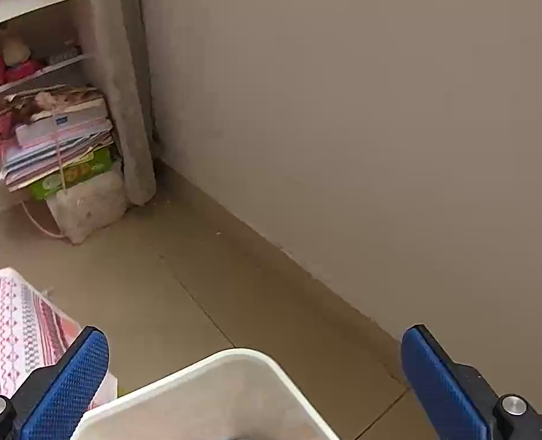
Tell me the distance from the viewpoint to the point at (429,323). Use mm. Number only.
452
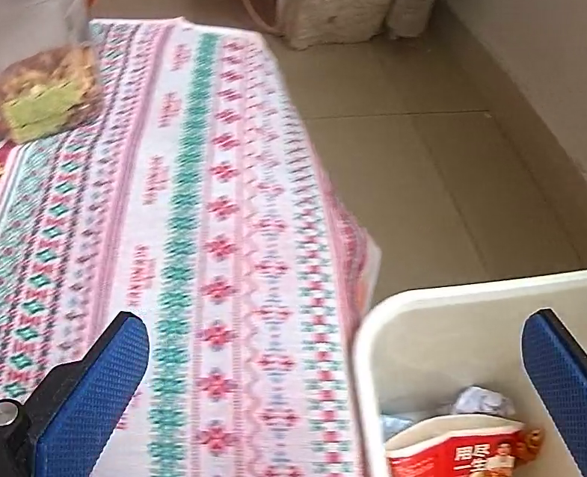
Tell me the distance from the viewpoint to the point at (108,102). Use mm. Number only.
350
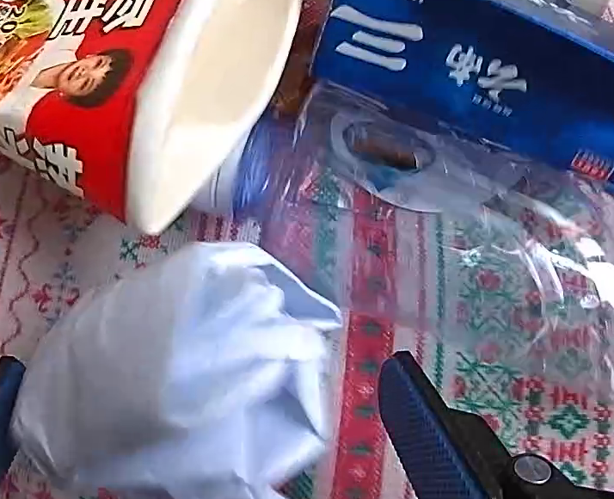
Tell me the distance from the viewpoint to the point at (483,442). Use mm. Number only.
86
